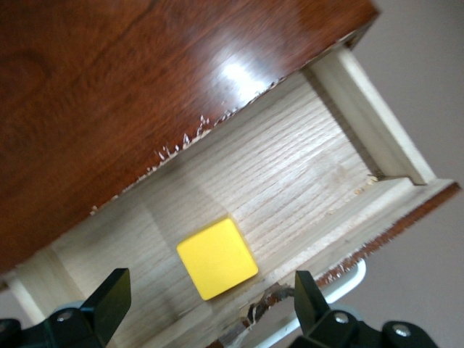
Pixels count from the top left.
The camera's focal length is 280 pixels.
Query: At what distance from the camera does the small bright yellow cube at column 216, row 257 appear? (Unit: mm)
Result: 219 mm
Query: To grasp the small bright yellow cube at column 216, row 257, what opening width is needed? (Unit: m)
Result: 0.050 m
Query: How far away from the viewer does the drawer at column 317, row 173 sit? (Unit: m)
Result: 0.272 m
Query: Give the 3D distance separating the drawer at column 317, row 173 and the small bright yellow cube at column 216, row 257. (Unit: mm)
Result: 127 mm
